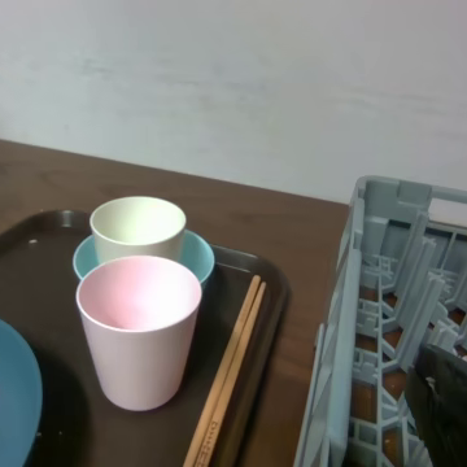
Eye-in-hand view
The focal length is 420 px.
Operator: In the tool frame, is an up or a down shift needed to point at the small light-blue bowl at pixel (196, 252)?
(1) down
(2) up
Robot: 1
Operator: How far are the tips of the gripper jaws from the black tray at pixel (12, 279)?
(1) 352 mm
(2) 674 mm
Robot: 1
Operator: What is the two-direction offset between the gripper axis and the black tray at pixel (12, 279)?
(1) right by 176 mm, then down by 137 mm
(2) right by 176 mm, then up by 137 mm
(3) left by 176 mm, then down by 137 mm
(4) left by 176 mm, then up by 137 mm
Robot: 3
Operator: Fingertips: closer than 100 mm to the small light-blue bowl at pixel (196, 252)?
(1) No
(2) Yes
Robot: 1
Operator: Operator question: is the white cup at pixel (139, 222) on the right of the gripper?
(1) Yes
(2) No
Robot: 2
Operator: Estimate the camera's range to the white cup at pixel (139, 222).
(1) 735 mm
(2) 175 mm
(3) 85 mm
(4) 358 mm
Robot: 4
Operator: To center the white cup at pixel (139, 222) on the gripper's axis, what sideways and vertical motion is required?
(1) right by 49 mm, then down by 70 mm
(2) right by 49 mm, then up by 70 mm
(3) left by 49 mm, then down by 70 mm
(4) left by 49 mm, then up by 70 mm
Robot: 3
